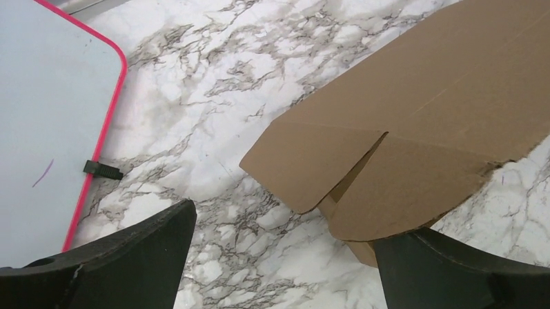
(1) Does the black clip lie on the left-hand or right-hand side of the gripper?
Solution: Left
(2) I want to know the distance between the gripper fingertips and the whiteboard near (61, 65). Report lengths in inches.
Solution: ~11.2 inches
(3) Depth reading at the black clip? Report lengths in inches.
Solution: ~11.9 inches
